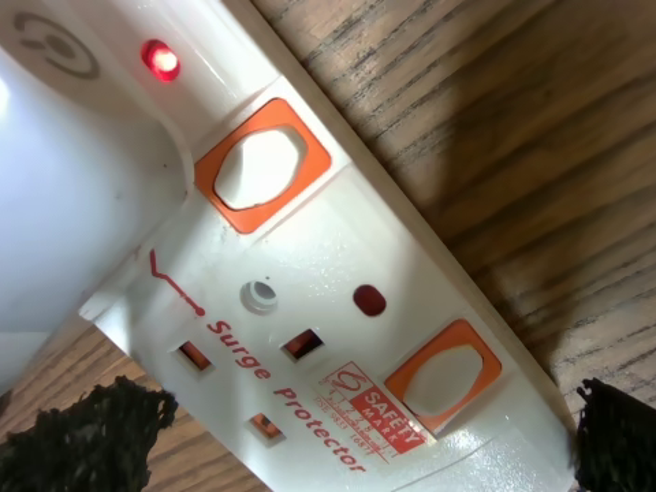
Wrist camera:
From the wrist camera, does the white adapter show up left or right of the gripper?
Answer: Should be left.
From the wrist camera, does the orange switch show up left or right of the gripper?
Answer: Should be left.
From the wrist camera, does the red light show up left or right of the gripper?
Answer: Should be left.
Give the horizontal offset in the image from the fingertips to the socket.
Answer: It's 4 millimeters to the left.
To point directly at the orange switch, which way does the arm need to shift in the wrist camera view, upward or downward?
Answer: It has to go up to point at the orange switch.
how much further does the gripper need to advance to be level with the red light
Answer: 6 millimeters ahead.
